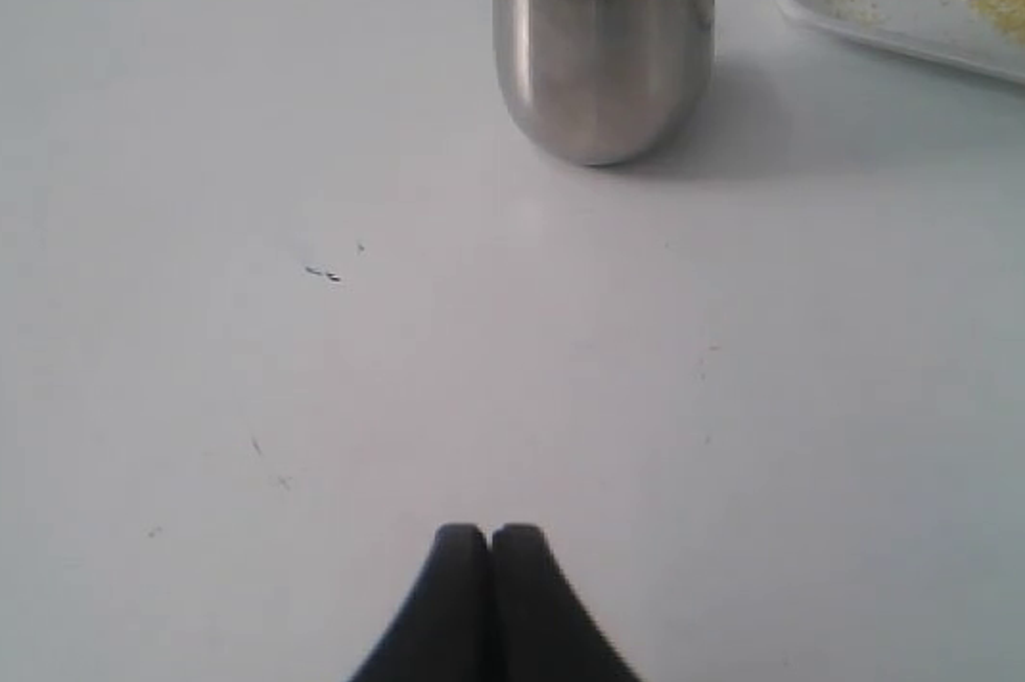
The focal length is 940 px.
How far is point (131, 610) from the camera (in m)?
0.241
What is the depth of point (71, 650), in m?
0.235
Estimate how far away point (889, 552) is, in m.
0.232
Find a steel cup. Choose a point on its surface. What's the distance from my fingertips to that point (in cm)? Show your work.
Where the fingertips would meet: at (486, 593), depth ≈ 12.0 cm
Steel cup: at (606, 45), depth ≈ 29.1 cm
Forward = object depth - fingertip depth = 29.1 - 12.0 = 17.1 cm
Right of the fingertips ≈ 3.9 cm
Down from the fingertips ≈ -12.3 cm
Straight-line distance = √(forward² + right² + down²) = √(17.1² + 3.9² + (-12.3)²) = 21.4 cm
